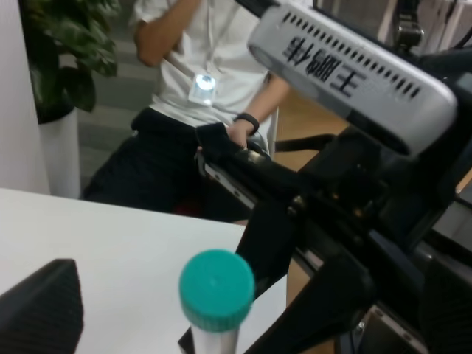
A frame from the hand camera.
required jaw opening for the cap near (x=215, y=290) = 2 centimeters.
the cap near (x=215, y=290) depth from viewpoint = 12 centimeters.
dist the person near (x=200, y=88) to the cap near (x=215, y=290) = 91 centimeters.
